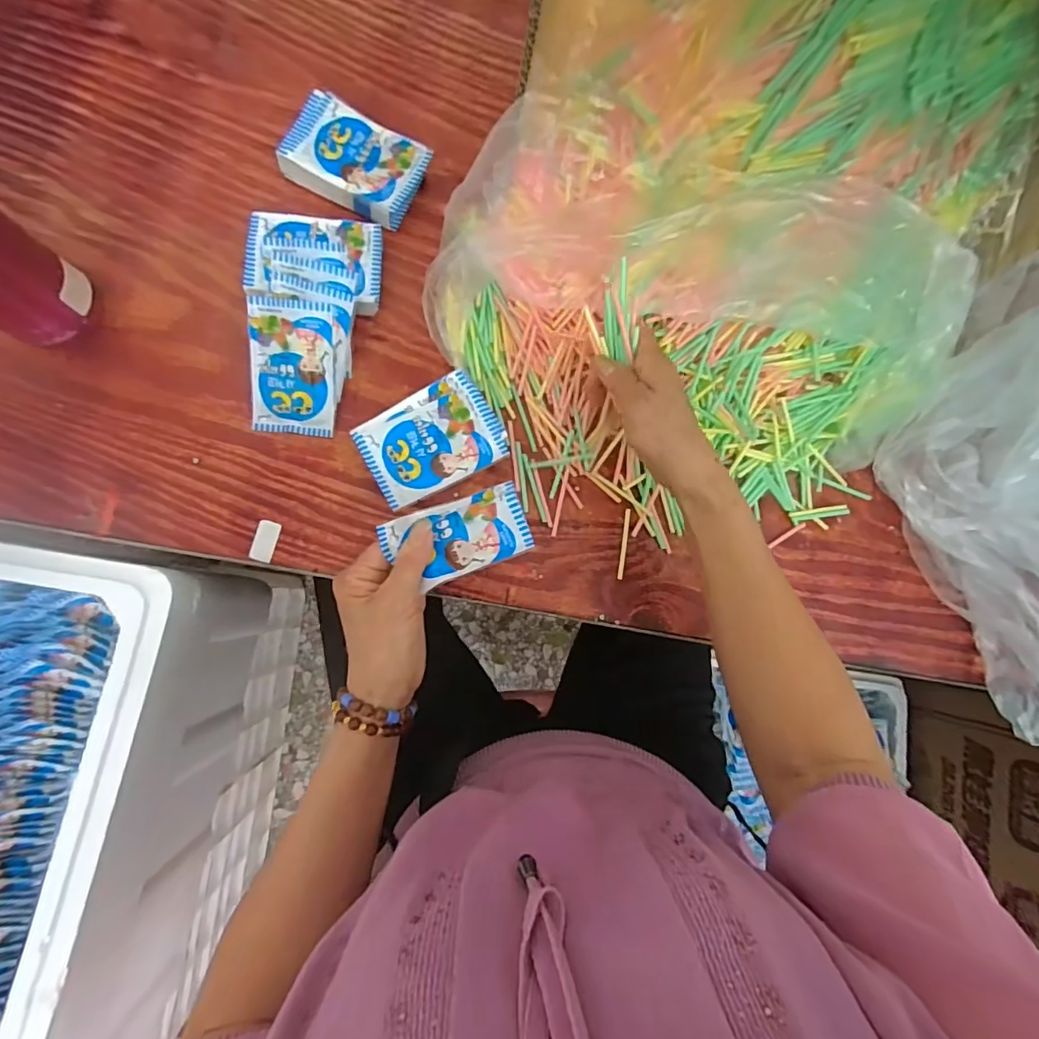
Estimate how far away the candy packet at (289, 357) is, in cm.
42.2
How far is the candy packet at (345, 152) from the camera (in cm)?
46.1
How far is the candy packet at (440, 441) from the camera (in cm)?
42.4
